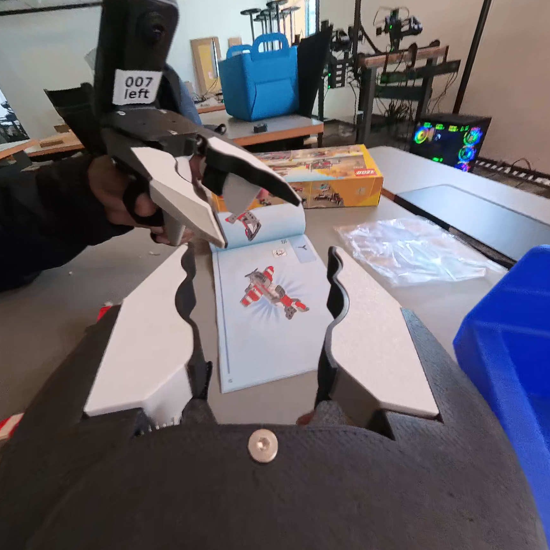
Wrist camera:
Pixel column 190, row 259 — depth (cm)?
12.1 centimetres.
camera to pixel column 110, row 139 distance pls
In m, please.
0.179 metres.
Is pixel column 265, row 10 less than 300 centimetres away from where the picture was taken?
No.
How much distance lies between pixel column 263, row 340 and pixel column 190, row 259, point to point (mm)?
127 millimetres.
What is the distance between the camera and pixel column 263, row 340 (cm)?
22.6 centimetres.
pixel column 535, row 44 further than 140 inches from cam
No.
